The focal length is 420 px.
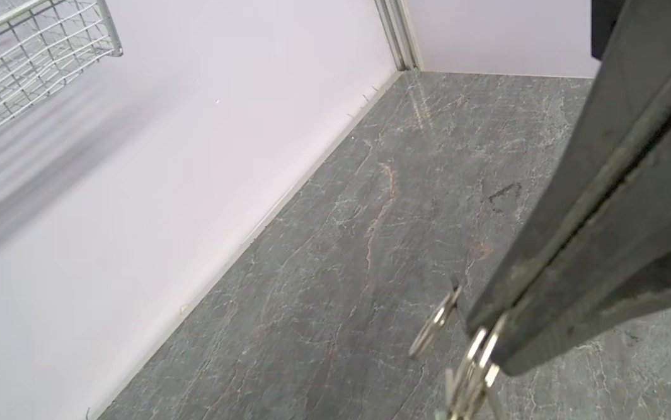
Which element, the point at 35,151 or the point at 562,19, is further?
the point at 562,19

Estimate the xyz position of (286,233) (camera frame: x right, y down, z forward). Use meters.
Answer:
(-0.056, 0.030, 0.587)

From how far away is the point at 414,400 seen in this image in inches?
13.74

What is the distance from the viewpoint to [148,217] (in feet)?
1.819

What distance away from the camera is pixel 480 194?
48.3 centimetres

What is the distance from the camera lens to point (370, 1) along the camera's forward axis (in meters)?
0.746

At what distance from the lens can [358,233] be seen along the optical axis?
0.527m

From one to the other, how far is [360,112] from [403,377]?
0.461 meters

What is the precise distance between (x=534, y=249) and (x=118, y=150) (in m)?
0.528

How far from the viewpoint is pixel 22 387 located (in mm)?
496

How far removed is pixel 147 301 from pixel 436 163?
1.259 ft

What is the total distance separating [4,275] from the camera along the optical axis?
0.481m

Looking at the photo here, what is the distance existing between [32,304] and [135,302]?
0.088 meters

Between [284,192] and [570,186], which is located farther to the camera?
[284,192]

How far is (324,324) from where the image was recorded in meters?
0.452

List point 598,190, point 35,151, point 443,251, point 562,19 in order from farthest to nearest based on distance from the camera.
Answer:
point 562,19, point 35,151, point 443,251, point 598,190

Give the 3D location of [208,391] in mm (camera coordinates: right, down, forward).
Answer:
(-121, 173, 459)

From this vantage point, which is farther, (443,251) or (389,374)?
(443,251)

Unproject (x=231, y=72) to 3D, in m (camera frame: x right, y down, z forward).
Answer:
(-0.121, -0.159, 0.603)

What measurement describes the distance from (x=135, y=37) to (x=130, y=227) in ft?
0.622

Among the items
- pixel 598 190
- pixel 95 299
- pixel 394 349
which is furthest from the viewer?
pixel 95 299

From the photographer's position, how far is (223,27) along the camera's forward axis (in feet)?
1.928
